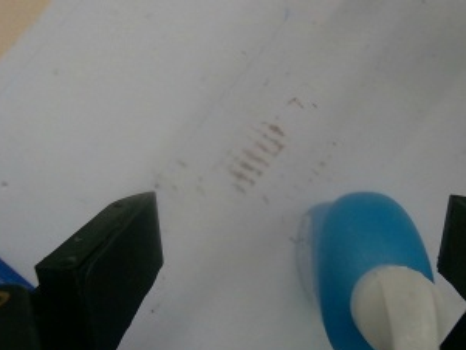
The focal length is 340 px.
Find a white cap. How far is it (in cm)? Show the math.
Position in the image: (395, 298)
Edges: (353, 317), (440, 317)
Span in pixels = 440 − 353 = 87 px
True span ≈ 3.0 cm
Distance = focal length × true span ÷ span in pixels = 340 × 3.0 ÷ 87 = 11.7 cm
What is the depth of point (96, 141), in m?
0.325
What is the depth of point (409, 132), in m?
0.320
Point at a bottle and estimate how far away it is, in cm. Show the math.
Position in the image: (364, 264)
Edges: (320, 307), (429, 266)
Span in pixels = √((429 − 320)² + (307 − 266)²) = 116 px
True span ≈ 5.0 cm
Distance = focal length × true span ÷ span in pixels = 340 × 5.0 ÷ 116 = 14.7 cm
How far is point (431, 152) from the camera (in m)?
0.318
